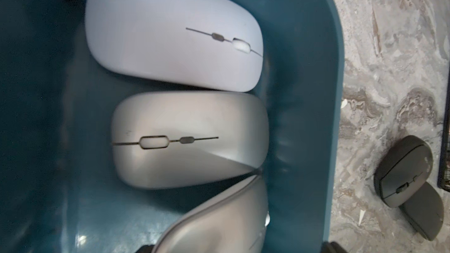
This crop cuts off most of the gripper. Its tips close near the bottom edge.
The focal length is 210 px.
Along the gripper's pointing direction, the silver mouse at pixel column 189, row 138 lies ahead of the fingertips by five centimetres.
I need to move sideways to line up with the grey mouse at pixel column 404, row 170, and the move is twenty centimetres right.
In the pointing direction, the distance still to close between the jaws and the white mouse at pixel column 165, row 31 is seven centimetres.
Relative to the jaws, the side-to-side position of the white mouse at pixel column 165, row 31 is four centimetres left.
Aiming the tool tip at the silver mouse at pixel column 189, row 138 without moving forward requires three centimetres left and three centimetres up.
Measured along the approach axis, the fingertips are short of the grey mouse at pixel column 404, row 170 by fourteen centimetres.
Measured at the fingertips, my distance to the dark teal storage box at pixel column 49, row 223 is eleven centimetres.
